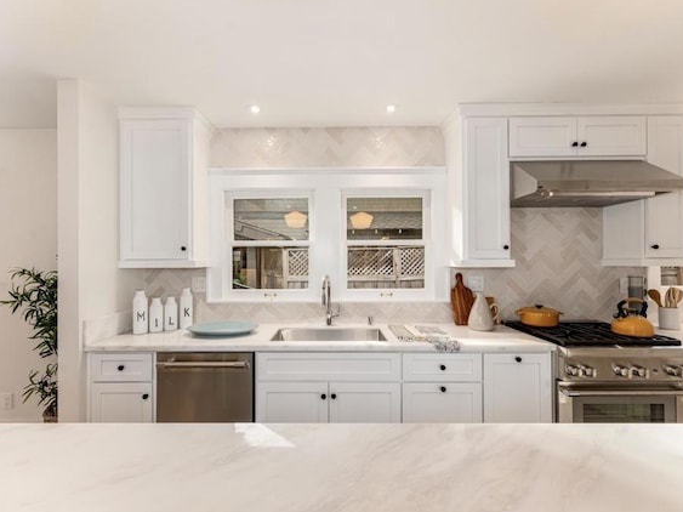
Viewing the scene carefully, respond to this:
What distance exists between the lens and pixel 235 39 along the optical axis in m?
1.89

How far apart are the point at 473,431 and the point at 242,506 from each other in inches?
23.9

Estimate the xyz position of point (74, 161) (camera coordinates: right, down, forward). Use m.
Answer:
(-1.54, -0.54, 2.27)

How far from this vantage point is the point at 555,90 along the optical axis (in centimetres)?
253

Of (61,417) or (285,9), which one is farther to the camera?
(61,417)

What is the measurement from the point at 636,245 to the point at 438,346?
1.62 meters

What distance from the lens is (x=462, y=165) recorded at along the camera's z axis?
2.76 metres

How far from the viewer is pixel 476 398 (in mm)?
2384

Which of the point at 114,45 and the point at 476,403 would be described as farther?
the point at 476,403

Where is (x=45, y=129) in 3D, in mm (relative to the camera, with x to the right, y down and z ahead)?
(-2402, -1027, 3184)

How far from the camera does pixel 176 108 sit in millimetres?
2689

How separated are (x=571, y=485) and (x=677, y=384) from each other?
2.11 meters

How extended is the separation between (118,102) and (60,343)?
155 cm

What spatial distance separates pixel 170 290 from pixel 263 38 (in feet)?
6.60

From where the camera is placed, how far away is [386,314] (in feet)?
10.3

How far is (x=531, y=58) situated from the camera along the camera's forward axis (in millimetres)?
2145

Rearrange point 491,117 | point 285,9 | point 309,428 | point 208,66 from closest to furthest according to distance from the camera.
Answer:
point 309,428 → point 285,9 → point 208,66 → point 491,117

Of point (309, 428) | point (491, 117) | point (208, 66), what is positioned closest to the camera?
point (309, 428)

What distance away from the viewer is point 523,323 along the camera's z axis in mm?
2898

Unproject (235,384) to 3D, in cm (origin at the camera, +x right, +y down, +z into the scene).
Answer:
(-62, 75, 236)

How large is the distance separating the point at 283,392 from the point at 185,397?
0.58 m

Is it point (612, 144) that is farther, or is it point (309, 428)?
point (612, 144)

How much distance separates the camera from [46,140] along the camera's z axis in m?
3.19
